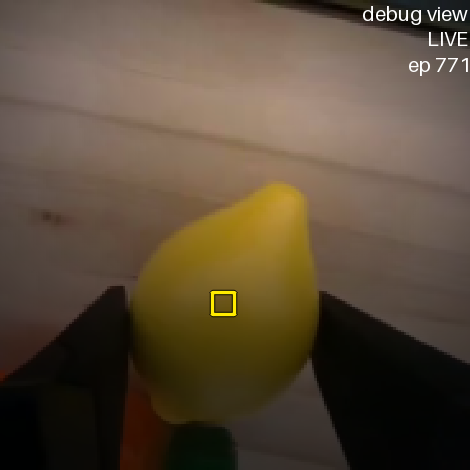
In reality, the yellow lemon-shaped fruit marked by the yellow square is 4.2cm wide.
